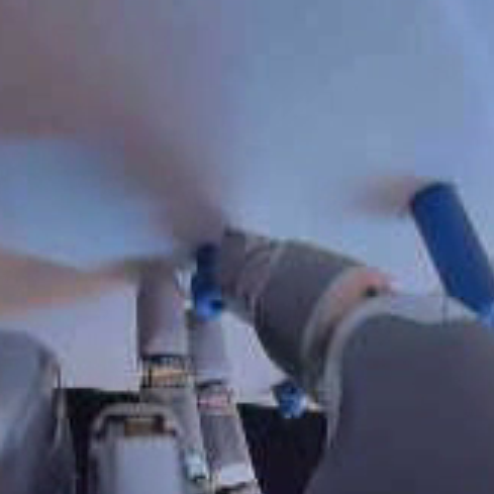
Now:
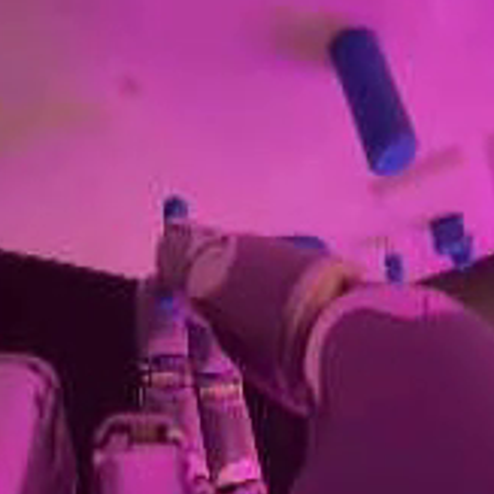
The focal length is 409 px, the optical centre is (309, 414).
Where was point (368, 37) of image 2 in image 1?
[448, 190]
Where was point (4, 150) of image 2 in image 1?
[68, 305]
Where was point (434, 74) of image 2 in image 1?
out of view
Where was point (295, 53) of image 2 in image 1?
[377, 207]
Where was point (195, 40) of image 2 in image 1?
[275, 199]
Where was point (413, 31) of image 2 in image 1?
[483, 170]
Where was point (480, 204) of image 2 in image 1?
out of view
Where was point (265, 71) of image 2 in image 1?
[340, 220]
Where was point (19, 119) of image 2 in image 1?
[86, 278]
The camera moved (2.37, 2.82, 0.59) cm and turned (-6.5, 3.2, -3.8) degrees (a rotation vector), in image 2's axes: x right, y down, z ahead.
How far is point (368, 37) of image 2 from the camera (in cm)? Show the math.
Same point in image 1: (448, 190)
Lens distortion: too large to triangulate
Depth by eye ~ 11.1 cm
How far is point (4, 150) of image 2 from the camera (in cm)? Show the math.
Same point in image 1: (68, 305)
Lens distortion: too large to triangulate
Depth by eye ~ 11.9 cm
